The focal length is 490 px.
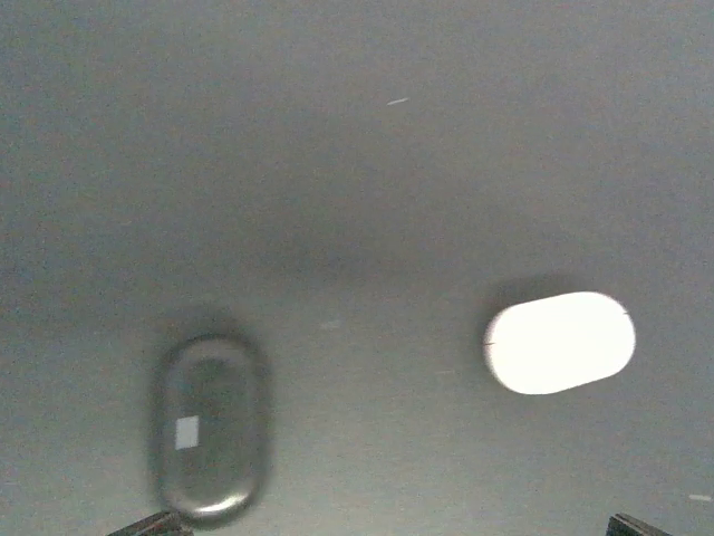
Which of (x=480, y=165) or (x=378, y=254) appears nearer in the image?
(x=378, y=254)

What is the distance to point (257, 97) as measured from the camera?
22.1cm

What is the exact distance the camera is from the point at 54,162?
0.197 metres

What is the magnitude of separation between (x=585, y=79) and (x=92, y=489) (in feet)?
0.998

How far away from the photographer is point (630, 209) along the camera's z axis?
0.834 feet

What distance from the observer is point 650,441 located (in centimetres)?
22.5

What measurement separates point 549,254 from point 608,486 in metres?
0.112

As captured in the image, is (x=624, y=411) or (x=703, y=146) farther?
(x=703, y=146)

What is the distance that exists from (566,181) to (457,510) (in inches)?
6.69

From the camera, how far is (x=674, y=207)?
261mm

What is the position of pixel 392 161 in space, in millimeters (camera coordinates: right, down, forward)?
(17, -50, 229)

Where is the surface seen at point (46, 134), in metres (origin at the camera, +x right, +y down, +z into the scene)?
(-0.121, -0.052, 0.199)

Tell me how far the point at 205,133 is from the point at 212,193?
0.027 meters

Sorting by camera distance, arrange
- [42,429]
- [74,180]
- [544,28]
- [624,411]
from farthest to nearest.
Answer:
[544,28], [624,411], [74,180], [42,429]

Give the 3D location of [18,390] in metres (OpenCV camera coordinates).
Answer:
(-0.117, 0.043, 0.177)

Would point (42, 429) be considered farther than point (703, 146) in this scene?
No

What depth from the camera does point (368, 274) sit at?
21.3cm

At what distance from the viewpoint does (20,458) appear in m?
0.172

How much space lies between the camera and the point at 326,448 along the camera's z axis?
193mm

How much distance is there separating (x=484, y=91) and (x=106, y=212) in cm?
18.7

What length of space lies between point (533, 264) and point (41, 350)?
0.208m

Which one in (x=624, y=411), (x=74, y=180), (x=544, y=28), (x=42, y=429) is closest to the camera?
(x=42, y=429)

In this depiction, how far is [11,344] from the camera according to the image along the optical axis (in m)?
0.179
